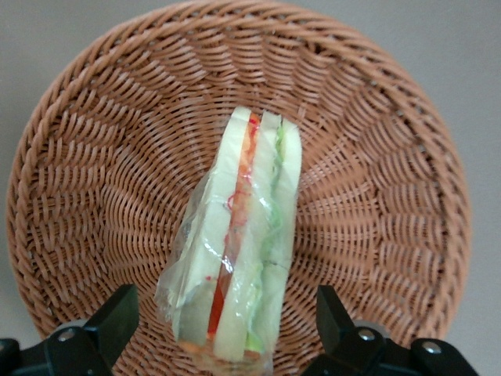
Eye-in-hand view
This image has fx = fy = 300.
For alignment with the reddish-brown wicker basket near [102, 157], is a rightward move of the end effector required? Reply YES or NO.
NO
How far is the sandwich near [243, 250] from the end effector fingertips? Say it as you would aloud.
four centimetres
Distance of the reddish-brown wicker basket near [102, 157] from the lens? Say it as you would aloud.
twenty-three centimetres
